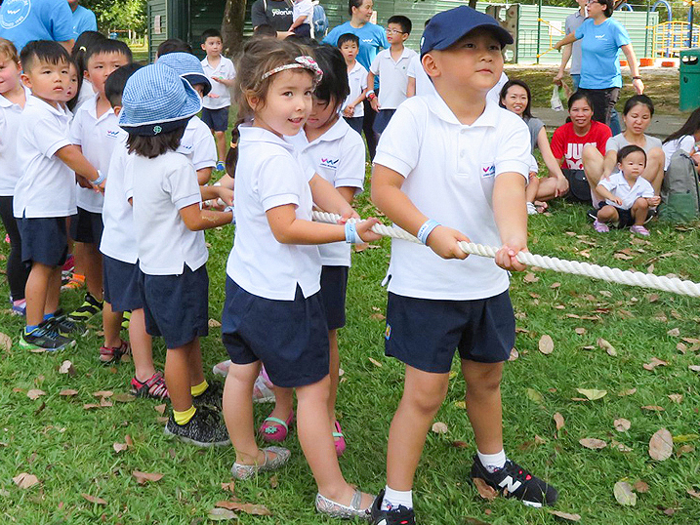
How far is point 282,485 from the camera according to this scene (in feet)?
11.4

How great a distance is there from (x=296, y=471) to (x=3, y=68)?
321 centimetres

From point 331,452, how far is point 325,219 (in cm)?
89

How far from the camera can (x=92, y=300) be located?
554 cm

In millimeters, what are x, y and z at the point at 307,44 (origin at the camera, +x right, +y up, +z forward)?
(-180, 914, 3501)

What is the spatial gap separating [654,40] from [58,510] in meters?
32.0

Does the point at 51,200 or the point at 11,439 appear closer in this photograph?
the point at 11,439

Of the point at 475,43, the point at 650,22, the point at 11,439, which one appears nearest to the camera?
the point at 475,43

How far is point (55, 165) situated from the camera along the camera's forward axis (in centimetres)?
482

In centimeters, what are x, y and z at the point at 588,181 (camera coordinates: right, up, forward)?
(230, 79, 801)

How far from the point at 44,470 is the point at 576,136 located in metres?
6.51

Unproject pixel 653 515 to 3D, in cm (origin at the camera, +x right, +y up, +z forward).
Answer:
(119, -99, 323)

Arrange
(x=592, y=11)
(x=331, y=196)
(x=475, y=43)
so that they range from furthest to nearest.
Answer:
(x=592, y=11)
(x=331, y=196)
(x=475, y=43)

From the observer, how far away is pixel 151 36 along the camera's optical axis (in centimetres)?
2968

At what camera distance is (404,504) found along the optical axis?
304cm

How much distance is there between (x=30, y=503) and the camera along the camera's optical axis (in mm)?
3362

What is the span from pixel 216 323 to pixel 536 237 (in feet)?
10.3

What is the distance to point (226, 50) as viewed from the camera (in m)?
21.2

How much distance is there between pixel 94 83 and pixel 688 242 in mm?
4863

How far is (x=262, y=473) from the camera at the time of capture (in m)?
3.54

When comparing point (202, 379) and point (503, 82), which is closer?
point (202, 379)

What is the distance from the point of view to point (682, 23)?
31268 millimetres

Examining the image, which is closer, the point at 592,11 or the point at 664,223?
the point at 664,223
